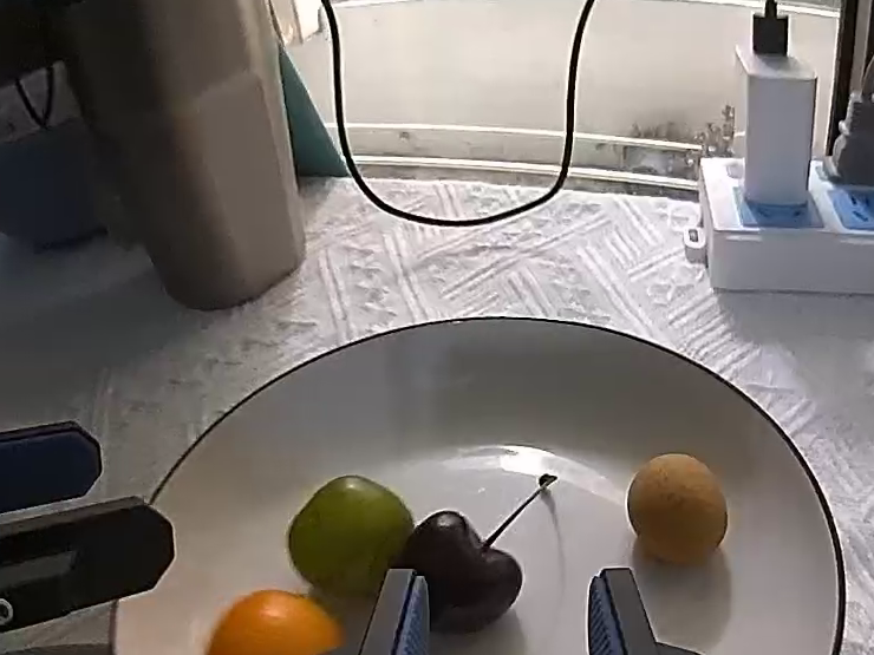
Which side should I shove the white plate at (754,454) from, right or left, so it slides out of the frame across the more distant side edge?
Right
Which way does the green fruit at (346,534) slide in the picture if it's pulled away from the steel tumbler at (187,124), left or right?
Right
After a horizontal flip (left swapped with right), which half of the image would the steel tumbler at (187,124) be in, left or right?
Right
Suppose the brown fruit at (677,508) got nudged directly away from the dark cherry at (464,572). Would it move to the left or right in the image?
Right
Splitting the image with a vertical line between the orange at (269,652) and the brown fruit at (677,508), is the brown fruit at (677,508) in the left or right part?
Right
